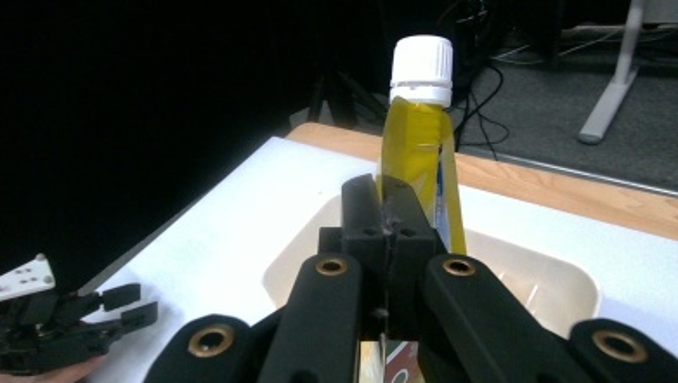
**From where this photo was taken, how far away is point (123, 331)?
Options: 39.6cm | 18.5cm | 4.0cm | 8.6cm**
39.6cm

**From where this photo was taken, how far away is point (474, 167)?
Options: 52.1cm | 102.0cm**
52.1cm

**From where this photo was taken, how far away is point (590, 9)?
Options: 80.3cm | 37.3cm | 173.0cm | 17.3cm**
173.0cm

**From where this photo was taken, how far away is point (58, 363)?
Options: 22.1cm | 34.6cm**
34.6cm

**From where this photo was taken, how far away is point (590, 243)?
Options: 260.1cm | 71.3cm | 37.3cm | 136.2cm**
37.3cm

